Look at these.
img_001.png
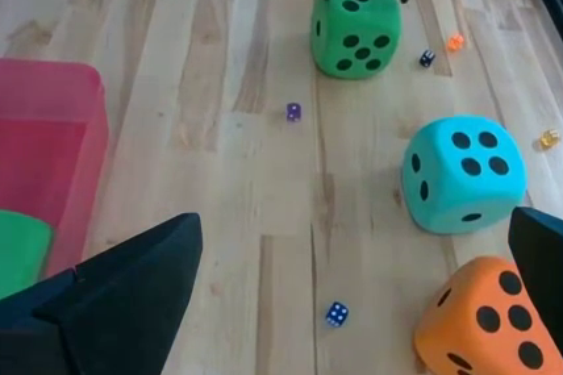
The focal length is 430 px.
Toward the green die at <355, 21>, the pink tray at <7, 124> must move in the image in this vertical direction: up.
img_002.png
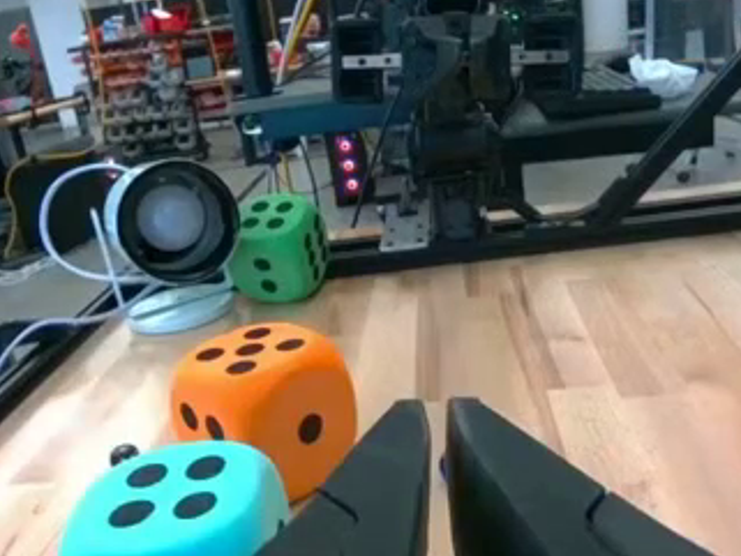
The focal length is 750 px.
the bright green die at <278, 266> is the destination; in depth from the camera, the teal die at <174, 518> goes farther
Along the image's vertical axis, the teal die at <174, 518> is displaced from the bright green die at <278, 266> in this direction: down.
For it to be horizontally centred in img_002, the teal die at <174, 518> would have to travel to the right.
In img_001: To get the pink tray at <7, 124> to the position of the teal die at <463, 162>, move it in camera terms 38.8 cm right, 3.3 cm down and 2.8 cm back.
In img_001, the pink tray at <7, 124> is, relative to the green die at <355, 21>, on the left.
